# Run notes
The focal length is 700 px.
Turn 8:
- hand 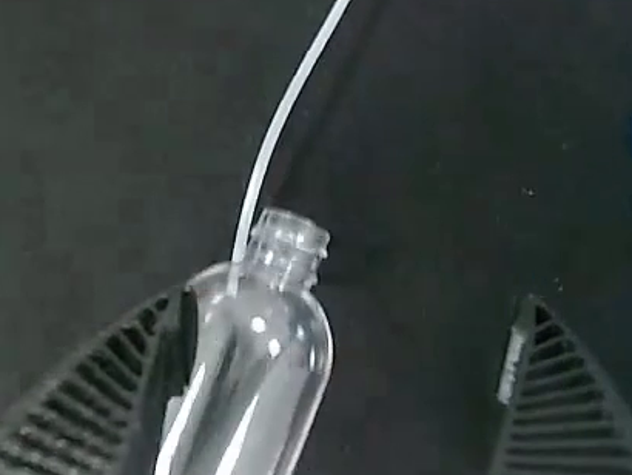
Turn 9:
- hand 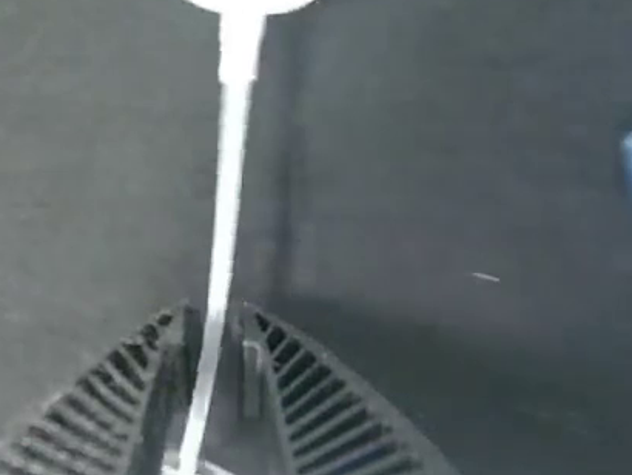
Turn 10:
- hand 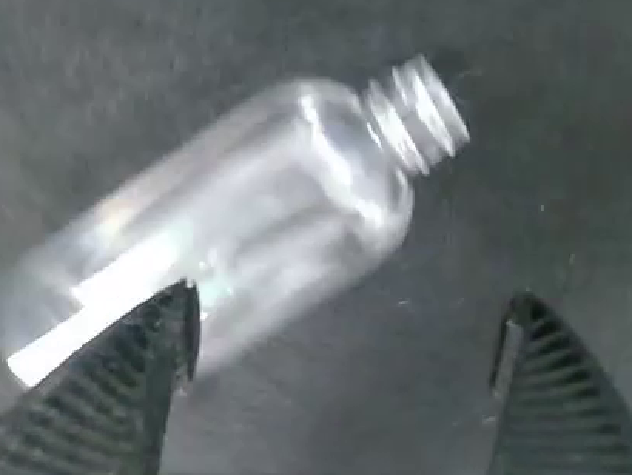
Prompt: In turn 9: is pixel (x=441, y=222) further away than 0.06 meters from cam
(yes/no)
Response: yes

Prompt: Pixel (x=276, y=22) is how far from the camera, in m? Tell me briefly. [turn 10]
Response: 0.157 meters, roughly.

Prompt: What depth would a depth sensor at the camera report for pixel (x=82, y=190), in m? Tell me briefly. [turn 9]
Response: That's 0.130 meters.

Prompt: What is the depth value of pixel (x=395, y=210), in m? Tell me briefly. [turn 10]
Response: Looks like 0.177 meters.

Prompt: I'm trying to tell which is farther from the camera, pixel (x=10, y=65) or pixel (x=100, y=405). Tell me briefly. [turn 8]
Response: Pixel (x=10, y=65) is more distant.

